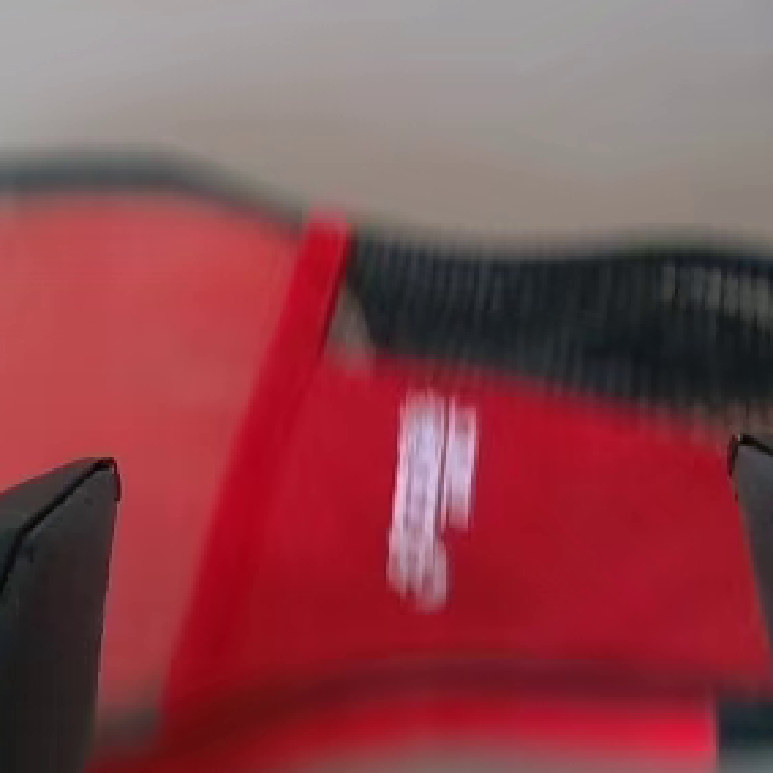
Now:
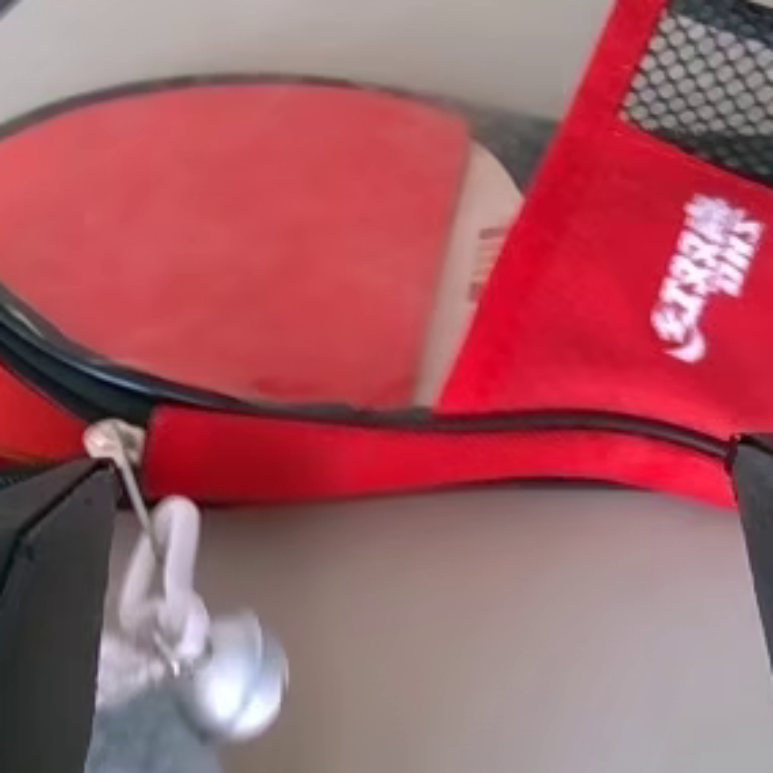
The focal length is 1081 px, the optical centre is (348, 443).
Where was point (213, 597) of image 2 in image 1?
out of view
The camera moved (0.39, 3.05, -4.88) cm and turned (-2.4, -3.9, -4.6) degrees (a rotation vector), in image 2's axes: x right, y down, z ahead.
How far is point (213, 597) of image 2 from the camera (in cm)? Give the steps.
In image 1: out of view, so can't triangulate
Depth ≈ 23.5 cm
